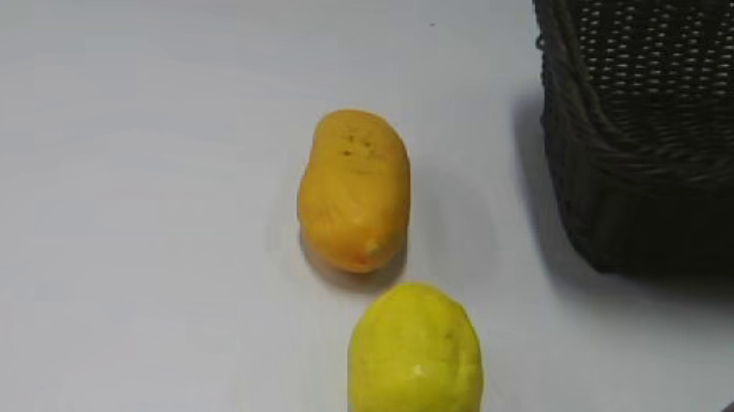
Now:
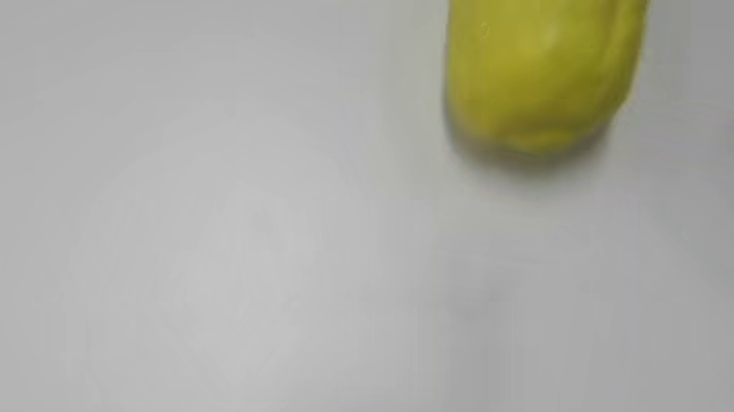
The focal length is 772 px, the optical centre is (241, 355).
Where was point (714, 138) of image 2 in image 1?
[595, 406]
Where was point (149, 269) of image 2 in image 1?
out of view
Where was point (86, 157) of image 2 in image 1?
[103, 381]
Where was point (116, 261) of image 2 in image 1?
out of view
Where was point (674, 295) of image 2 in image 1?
out of view
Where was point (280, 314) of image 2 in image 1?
out of view
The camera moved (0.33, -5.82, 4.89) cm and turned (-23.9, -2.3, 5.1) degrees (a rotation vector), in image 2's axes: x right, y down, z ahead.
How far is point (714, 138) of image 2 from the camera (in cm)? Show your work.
Same point in image 1: (595, 406)
Lens distortion: small
Without the rotation = (595, 406) rotated by (23.9, 2.3, -5.1) degrees = (649, 32)
Disparity in y = 32 - 138 = -106 px
Pixels from centre = 32 - 355 = -323 px
Depth = (focal length * move down - pixels from centre * move ahead) / disparity = (772 * (-5.82) - (-323) * 4.89) / (-106) = (-4493.04 - (-1579.47)) / (-106) = -2913.57 / (-106) = 27.5 cm
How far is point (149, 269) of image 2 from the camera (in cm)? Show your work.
Same point in image 1: out of view, so can't triangulate
Depth ≈ 29.2 cm
